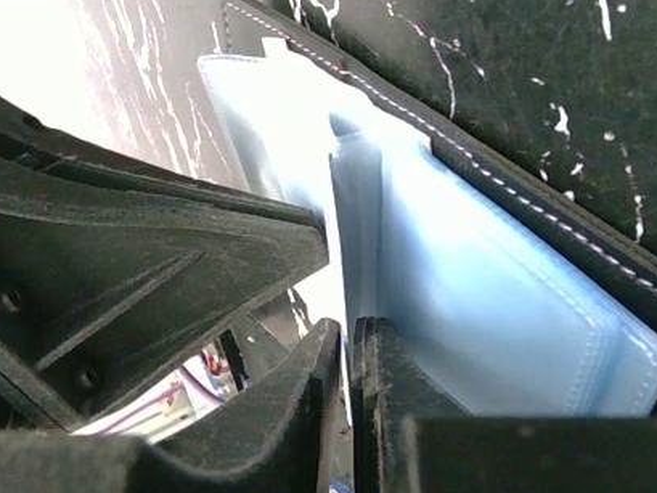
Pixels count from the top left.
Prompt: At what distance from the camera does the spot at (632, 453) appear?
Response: 3.2 cm

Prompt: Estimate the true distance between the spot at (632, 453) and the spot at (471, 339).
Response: 9.2 cm

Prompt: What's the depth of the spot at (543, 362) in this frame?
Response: 10.4 cm

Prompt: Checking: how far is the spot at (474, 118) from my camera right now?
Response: 11.2 cm

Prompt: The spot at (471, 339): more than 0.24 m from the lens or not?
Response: no

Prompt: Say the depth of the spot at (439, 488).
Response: 3.3 cm

